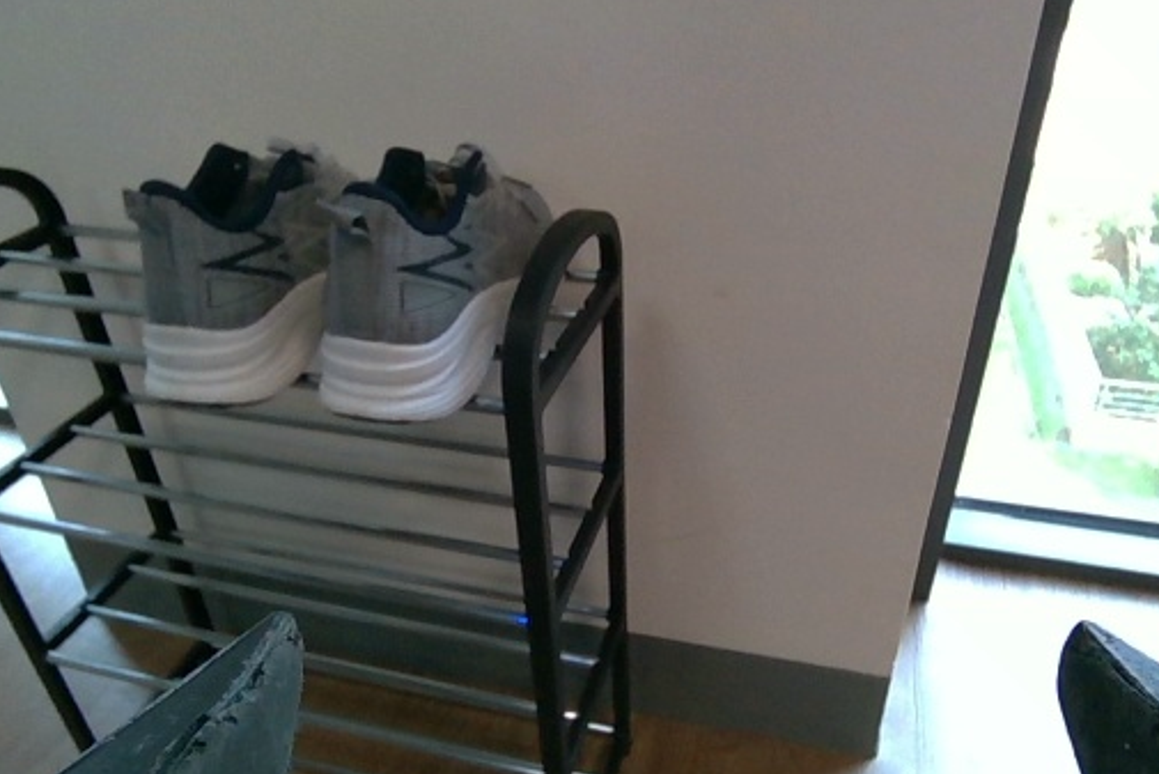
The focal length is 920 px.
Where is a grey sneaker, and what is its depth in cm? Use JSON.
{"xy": [434, 240], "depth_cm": 45.2}
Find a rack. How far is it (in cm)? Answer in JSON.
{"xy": [434, 726], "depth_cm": 94.7}
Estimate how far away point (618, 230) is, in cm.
55.6
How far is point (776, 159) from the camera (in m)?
0.53
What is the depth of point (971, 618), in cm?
106.2
